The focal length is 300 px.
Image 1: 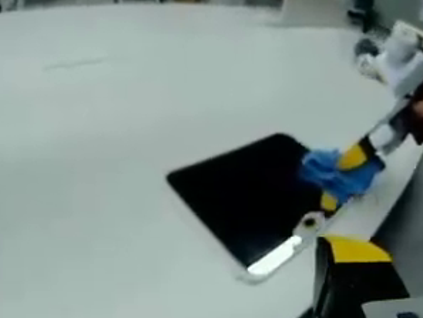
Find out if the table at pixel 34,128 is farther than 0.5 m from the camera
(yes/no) No
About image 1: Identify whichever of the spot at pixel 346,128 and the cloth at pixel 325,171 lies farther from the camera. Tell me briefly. The farther one is the spot at pixel 346,128.
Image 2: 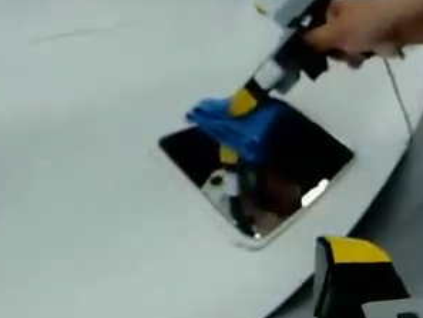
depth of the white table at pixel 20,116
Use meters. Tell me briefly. It's 0.325 m away.
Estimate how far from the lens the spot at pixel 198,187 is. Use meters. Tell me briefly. 0.302 m or so.
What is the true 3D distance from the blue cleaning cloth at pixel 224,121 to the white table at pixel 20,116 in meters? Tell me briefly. 0.258 m or so.
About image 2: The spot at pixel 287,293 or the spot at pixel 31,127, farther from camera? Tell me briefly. The spot at pixel 31,127 is the more distant one.
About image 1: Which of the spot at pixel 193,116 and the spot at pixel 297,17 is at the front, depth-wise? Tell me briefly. The nearer one is the spot at pixel 193,116.
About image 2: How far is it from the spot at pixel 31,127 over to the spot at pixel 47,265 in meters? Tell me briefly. Around 0.188 m, point to point.
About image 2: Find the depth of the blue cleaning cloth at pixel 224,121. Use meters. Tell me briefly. Somewhere near 0.367 m.
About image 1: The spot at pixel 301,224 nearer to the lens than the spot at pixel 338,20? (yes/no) Yes
